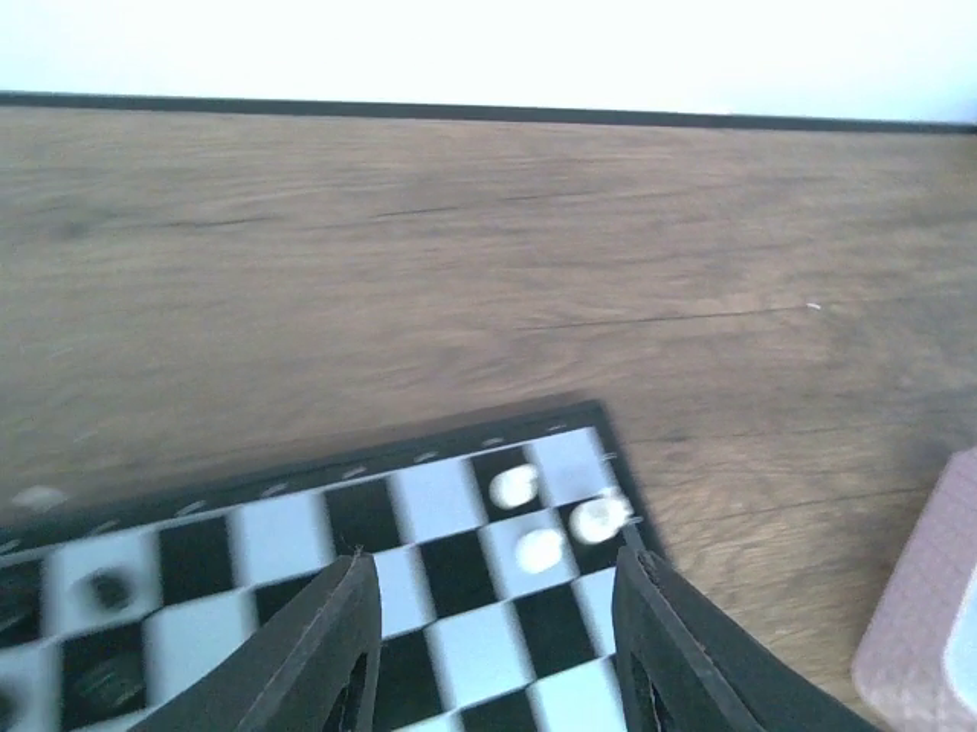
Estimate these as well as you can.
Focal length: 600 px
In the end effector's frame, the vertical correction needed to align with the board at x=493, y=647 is 4.9 inches down.
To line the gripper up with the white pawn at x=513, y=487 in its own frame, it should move 0.3 inches right and 3.3 inches down.
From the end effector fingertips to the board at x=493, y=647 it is 6.1 inches.
